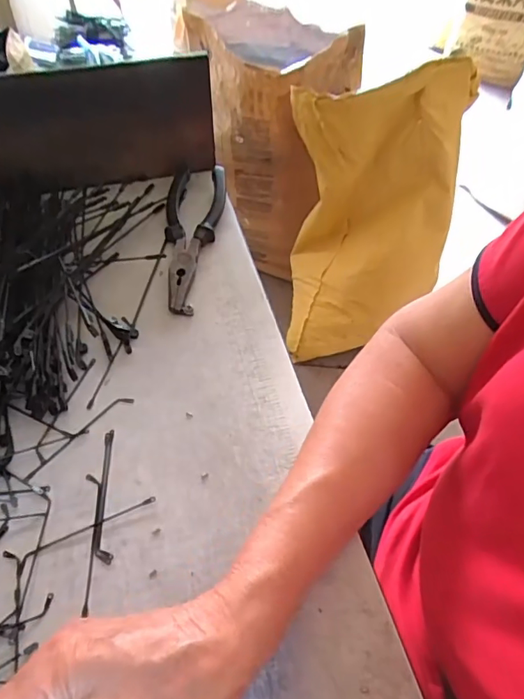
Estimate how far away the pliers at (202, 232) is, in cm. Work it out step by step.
Opposite edges: (216, 165), (172, 313)
True size parallel to the image plane ≈ 14.3 cm
Size in the image = √((216 − 172)² + (313 − 165)²) = 154 px
Focal length ≈ 500 px
Distance from the camera = focal length × true size ÷ size in the image = 500 × 14.3 ÷ 154 = 46.4 cm
